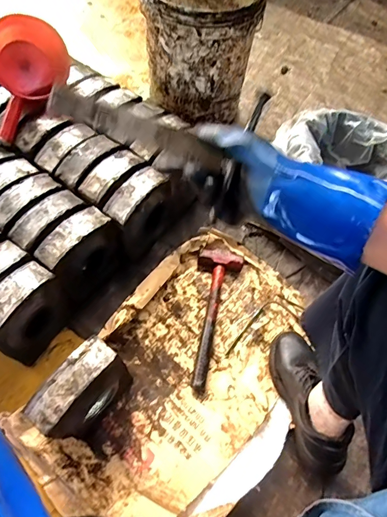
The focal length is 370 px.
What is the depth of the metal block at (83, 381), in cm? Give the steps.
Opposite edges: (117, 354), (41, 432)
Physical size across the line of sight ≈ 19.0 cm
Apparent size = √((117 − 41)² + (432 − 354)²) = 109 px
Depth = focal length × physical size ÷ apparent size = 370 × 19.0 ÷ 109 = 64.5 cm
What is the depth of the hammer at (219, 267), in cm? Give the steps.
Opposite edges: (236, 254), (194, 393)
Physical size across the line of sight ≈ 31.6 cm
Apparent size = √((236 − 194)² + (393 − 254)²) = 145 px
Depth = focal length × physical size ÷ apparent size = 370 × 31.6 ÷ 145 = 80.6 cm
